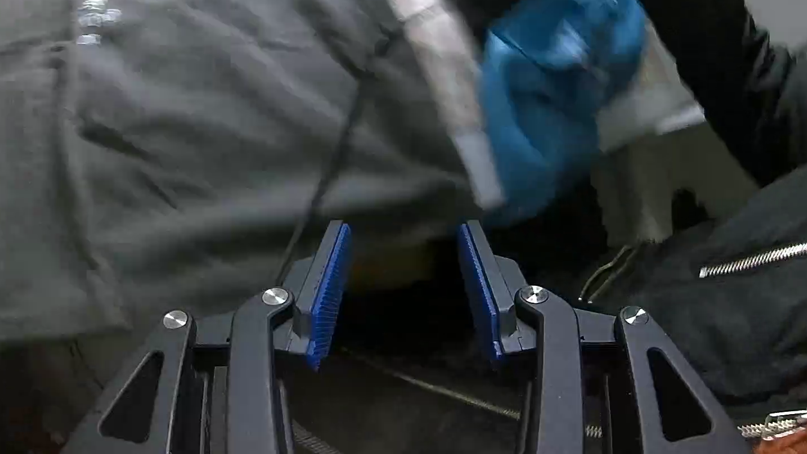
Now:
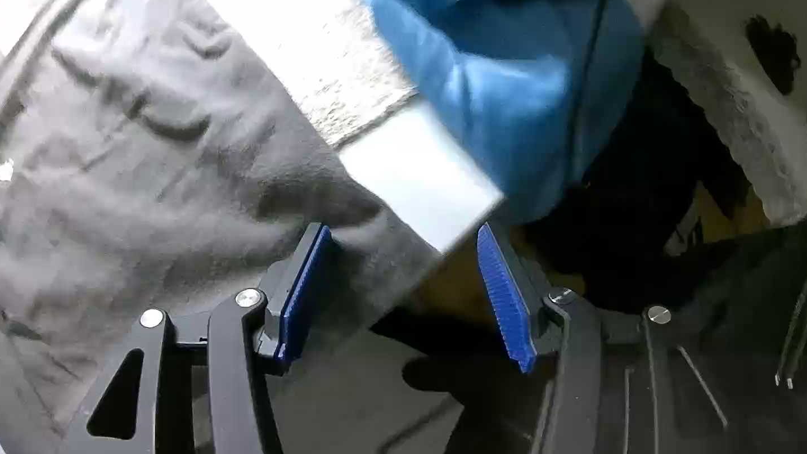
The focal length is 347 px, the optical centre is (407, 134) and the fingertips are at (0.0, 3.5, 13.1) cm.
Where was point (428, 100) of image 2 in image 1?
[489, 136]
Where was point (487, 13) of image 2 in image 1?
[531, 103]
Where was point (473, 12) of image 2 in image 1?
[525, 99]
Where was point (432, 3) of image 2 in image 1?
[512, 85]
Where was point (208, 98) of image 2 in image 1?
[384, 64]
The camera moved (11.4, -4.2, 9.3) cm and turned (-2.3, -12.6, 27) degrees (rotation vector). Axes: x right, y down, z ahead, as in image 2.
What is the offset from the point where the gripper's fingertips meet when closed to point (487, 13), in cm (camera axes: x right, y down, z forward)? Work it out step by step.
Same point in image 1: (531, 103)
Lens distortion: too large to triangulate
Estimated depth: about 15.7 cm
Right of the camera: about 3.9 cm
Down from the camera: about -5.8 cm
From the fingertips = (right, down, depth) - fingertips = (3.9, -5.8, 15.7) - (0.0, 3.5, 13.1) = (3.9, -9.3, 2.6) cm
Is that point where the fingertips would close? no
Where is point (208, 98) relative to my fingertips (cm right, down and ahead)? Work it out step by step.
Same point in image 1: (384, 64)
Lens distortion: too large to triangulate
Estimated depth: about 15.0 cm
Right of the camera: about -9.7 cm
Down from the camera: about -1.8 cm
From the fingertips = (right, down, depth) - fingertips = (-9.7, -1.8, 15.0) - (0.0, 3.5, 13.1) = (-9.7, -5.3, 1.9) cm
Is that point where the fingertips would close? no
